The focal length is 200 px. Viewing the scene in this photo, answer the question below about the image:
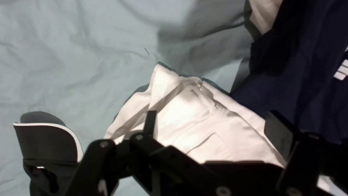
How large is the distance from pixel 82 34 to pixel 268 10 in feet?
0.96

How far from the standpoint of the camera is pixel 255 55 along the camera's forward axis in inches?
11.19

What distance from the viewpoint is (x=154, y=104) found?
1.107 feet

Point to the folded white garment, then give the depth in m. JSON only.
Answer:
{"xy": [190, 122], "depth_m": 0.319}

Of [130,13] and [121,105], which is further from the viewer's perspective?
[121,105]

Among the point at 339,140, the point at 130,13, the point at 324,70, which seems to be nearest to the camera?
the point at 324,70

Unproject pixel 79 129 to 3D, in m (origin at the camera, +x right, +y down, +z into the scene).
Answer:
(-0.191, 0.061, 0.402)

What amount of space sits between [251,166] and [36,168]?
0.46m

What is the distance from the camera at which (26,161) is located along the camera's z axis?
15.50 inches

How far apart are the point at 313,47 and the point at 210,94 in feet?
0.50

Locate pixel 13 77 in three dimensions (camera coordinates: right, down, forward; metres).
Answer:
(-0.317, -0.041, 0.393)

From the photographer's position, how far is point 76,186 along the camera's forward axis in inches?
3.16

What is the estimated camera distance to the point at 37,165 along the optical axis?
39.6 cm

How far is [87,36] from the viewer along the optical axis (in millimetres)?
344

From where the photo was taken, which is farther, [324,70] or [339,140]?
[339,140]

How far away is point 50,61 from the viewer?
37.1 cm

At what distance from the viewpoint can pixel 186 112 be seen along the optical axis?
0.31 metres

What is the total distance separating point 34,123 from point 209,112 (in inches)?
12.71
